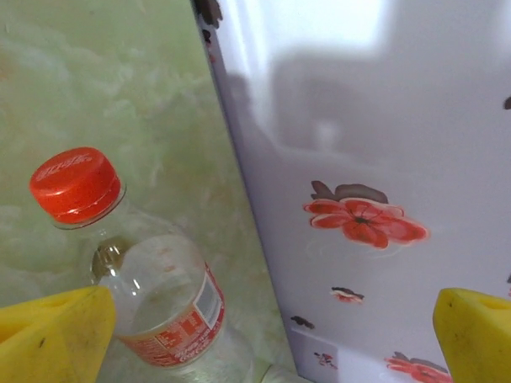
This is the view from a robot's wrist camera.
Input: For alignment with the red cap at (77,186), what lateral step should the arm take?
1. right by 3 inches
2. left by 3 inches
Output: 2
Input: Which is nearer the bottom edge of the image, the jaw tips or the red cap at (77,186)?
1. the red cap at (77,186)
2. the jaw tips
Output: 2
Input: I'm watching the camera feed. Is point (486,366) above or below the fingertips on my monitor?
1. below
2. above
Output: 1
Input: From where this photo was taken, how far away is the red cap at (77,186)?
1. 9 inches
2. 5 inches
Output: 2
